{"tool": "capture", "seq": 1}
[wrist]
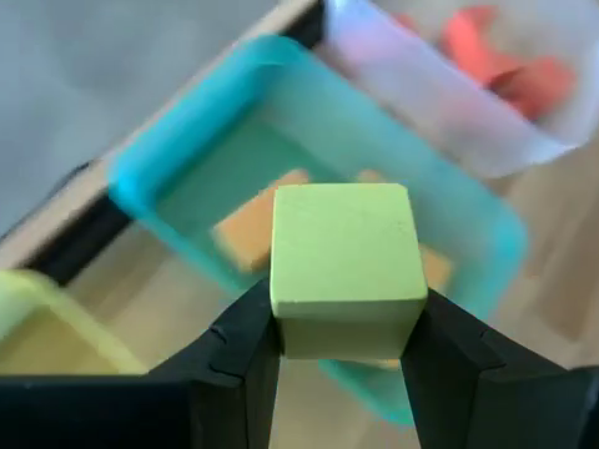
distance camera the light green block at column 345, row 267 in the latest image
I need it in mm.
87mm
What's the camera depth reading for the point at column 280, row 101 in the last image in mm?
268mm
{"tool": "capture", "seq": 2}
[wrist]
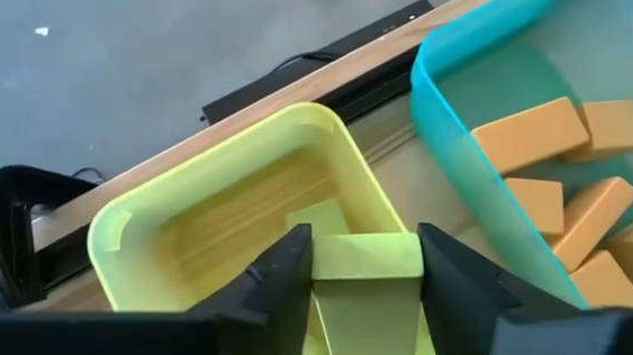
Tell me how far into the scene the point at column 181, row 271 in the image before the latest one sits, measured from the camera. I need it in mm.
240mm
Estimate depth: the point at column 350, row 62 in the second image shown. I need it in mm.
238mm
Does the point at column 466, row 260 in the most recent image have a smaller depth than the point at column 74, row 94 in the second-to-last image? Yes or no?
Yes
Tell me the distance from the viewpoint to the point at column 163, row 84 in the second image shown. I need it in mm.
1160mm
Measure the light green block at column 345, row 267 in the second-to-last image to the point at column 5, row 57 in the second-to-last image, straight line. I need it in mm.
1475mm
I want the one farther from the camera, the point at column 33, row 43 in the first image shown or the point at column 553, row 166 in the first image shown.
The point at column 33, row 43 in the first image shown
